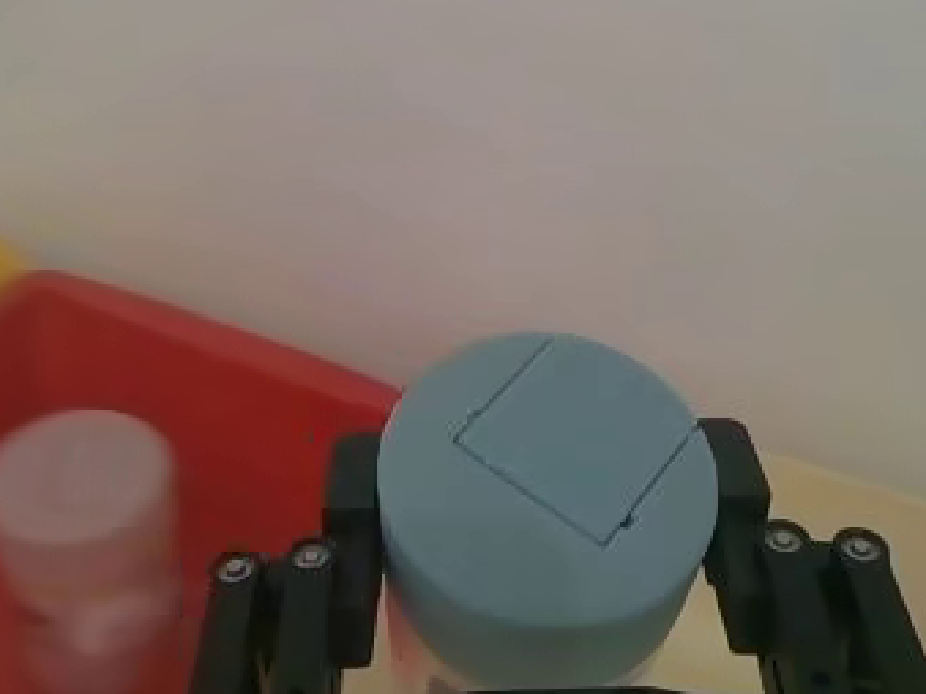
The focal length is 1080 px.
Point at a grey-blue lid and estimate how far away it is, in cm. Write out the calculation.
Location: (531, 501)
Endpoints: (381, 510), (717, 510)
Apparent size = 717 − 381 = 336 px
True size ≈ 4.7 cm
Distance = focal length × true size / apparent size = 1080 × 4.7 / 336 = 15.1 cm
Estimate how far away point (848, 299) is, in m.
0.369
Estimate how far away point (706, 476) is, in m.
0.154
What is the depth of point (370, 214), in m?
0.434
